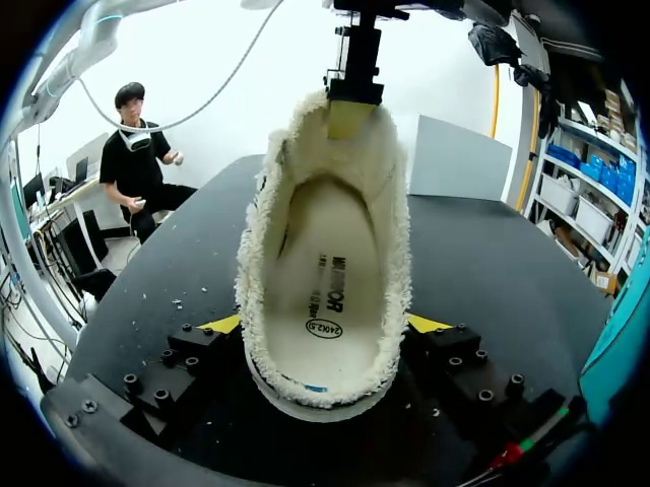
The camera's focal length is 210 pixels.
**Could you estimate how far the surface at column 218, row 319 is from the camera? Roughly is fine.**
I'd say 0.12 m.

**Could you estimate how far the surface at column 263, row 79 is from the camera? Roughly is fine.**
I'd say 0.98 m.

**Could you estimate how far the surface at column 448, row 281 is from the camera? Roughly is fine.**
I'd say 0.16 m.

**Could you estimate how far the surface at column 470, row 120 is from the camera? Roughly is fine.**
I'd say 0.95 m.

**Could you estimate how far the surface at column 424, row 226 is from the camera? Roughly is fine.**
I'd say 0.24 m.

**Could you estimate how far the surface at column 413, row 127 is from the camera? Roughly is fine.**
I'd say 0.29 m.

